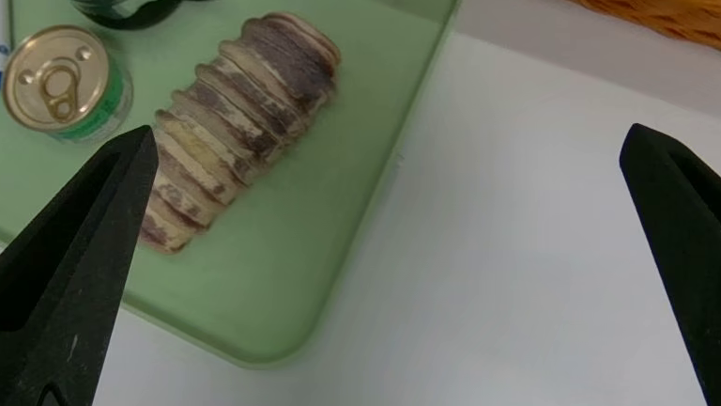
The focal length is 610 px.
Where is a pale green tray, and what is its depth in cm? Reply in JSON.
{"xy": [236, 292], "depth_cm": 33.9}
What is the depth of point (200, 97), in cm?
32.9
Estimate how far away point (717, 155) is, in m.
0.330
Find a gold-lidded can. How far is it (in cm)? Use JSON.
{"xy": [69, 90], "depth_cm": 34.7}
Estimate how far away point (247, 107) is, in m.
0.323
